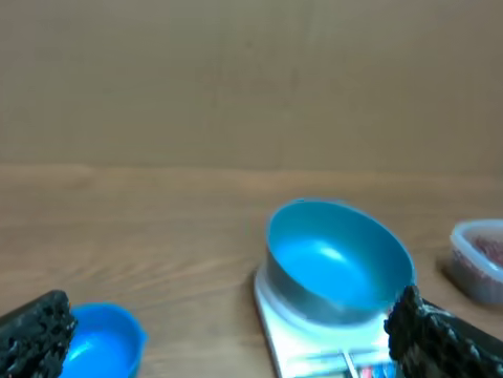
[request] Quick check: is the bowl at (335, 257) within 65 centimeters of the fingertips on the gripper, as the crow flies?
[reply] Yes
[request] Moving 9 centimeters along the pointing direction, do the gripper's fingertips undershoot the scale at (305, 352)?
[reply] Yes
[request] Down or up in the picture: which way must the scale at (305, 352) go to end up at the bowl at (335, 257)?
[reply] Up
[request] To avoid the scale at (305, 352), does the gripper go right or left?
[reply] Left
